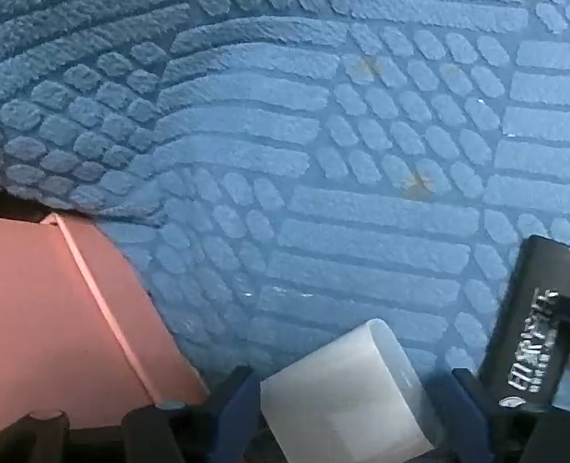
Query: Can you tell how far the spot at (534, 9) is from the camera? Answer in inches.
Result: It's about 7in away.
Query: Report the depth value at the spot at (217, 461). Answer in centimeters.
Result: I'd estimate 10cm.
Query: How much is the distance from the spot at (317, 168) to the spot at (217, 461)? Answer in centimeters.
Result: Somewhere around 11cm.
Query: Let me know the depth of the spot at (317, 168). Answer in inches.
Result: Approximately 7in.
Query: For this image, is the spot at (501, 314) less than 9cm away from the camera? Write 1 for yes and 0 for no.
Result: 0
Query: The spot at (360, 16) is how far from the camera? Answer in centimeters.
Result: Estimated at 18cm.
